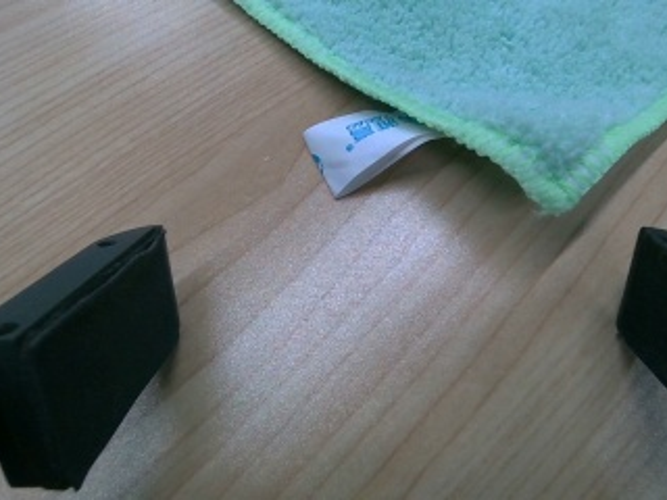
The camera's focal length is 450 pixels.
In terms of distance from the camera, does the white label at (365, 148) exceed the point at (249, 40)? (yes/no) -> No.
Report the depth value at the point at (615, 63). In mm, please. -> About 119 mm.
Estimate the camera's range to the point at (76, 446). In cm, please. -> Close to 6.3 cm.
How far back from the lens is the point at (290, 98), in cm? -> Around 12.1 cm.
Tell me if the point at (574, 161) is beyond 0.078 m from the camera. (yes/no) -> Yes.
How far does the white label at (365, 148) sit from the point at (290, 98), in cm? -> About 2.8 cm apart.
